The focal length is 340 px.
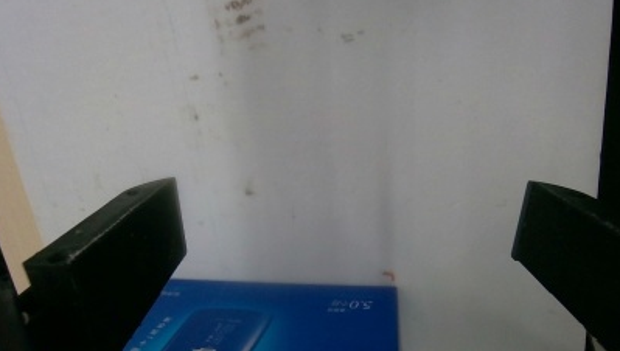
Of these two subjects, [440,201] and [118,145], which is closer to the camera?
[440,201]

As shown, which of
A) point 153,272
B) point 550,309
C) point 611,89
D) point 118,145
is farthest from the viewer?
point 118,145

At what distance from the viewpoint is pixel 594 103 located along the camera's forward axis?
0.21m

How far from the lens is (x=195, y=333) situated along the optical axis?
238 millimetres

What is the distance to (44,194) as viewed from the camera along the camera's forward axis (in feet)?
1.10

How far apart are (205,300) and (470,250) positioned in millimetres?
215

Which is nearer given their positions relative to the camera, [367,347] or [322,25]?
[367,347]

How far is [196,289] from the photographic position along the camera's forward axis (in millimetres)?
298

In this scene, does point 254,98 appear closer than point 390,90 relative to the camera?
No

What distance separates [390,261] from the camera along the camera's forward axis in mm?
269

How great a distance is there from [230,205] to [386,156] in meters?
0.14

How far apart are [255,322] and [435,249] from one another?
0.15 metres

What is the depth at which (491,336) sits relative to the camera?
265 millimetres

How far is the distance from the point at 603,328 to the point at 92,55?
35.3 cm

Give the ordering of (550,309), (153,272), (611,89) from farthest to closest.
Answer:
(550,309) → (611,89) → (153,272)

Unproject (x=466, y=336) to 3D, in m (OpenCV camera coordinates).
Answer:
(0.128, 0.131, 0.270)

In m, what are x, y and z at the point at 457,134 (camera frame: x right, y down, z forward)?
(0.104, -0.029, 0.236)

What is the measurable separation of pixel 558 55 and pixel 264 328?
0.871 feet

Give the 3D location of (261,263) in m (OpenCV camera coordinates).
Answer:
(-0.042, 0.077, 0.296)

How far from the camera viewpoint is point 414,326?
0.28 m

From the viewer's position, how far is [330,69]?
24.5 centimetres

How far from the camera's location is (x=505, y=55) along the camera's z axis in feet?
0.71
